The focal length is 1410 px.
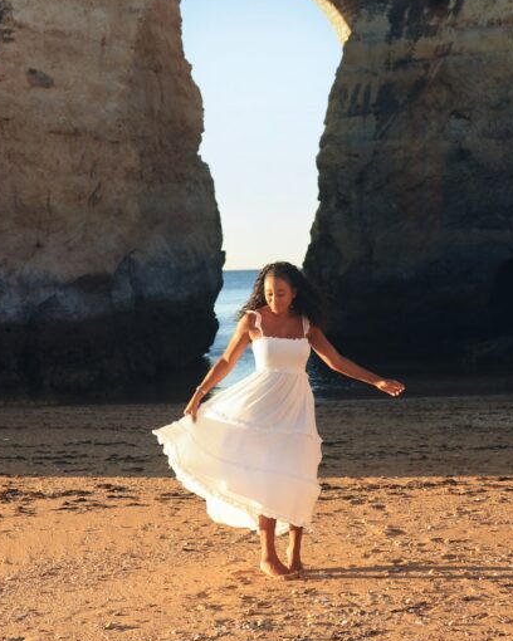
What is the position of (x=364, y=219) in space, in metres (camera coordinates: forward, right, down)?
(21.92, 1.68, -1.58)

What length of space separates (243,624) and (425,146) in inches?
661

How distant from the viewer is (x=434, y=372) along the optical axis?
63.3 feet

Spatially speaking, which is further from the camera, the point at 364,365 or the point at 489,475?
the point at 364,365

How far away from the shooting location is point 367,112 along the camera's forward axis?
2219 cm

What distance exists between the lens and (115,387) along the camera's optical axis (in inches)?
666

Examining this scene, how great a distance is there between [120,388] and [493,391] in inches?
174

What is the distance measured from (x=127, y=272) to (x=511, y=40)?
724cm

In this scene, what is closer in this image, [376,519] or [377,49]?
[376,519]

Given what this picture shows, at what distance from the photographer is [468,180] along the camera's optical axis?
69.0 feet

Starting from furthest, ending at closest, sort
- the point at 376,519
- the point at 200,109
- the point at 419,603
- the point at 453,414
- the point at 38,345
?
the point at 200,109 → the point at 38,345 → the point at 453,414 → the point at 376,519 → the point at 419,603

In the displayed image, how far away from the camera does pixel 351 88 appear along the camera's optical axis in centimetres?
2251

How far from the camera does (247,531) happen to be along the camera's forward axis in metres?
7.12

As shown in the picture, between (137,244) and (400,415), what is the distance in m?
5.53

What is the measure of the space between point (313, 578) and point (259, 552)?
0.63 m

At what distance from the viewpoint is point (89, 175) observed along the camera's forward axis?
16557 millimetres

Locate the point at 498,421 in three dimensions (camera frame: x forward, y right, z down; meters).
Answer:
(12.60, 2.15, 0.90)

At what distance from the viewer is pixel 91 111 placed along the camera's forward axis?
1652 centimetres

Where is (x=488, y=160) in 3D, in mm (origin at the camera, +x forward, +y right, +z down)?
(20962, 3486, -2400)

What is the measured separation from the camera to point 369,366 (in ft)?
68.2

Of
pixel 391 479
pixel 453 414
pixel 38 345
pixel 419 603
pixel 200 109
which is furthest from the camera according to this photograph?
pixel 200 109

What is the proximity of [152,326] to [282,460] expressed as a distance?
39.4 ft

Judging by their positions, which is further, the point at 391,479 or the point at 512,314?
the point at 512,314
